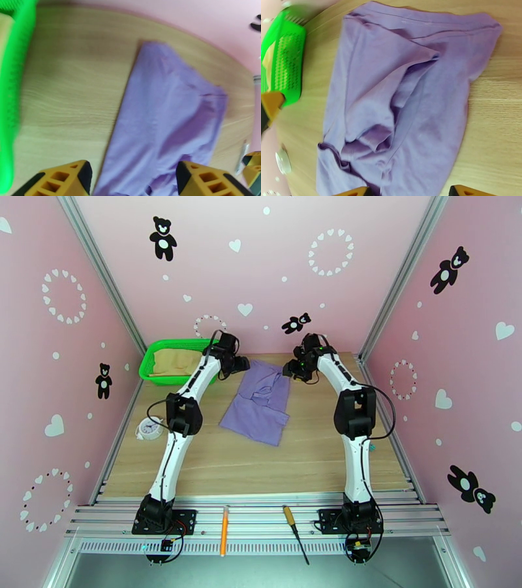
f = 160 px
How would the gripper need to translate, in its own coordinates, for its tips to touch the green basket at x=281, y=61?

left by 285 mm; up by 70 mm; forward by 225 mm

